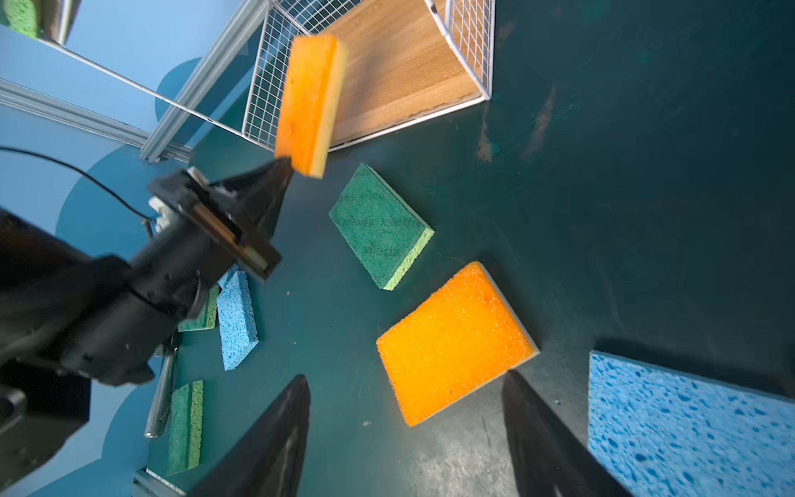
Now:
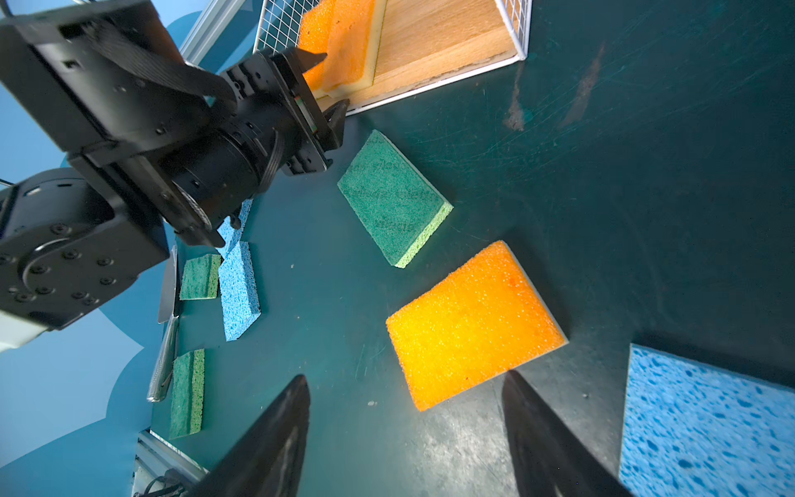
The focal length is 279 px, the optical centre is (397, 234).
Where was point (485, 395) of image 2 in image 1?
[469, 408]
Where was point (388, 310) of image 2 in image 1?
[378, 330]
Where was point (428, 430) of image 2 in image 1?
[420, 445]
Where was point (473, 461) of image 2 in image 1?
[462, 473]
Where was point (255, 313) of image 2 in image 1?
[253, 341]
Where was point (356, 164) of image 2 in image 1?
[345, 195]
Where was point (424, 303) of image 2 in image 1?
[410, 322]
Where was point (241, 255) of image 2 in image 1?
[239, 284]
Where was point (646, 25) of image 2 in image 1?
[587, 70]
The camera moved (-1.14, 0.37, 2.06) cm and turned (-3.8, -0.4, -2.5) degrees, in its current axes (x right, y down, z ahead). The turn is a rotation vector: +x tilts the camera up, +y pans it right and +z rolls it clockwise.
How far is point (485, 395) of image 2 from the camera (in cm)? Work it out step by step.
Match in image 1: (469, 408)
Lens distortion: small, but non-square pixels can throw off triangulation
Depth ≈ 20.1 cm
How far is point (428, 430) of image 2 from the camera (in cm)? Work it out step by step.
Match in image 1: (420, 445)
Lens distortion: small, but non-square pixels can throw off triangulation
Depth ≈ 22.1 cm
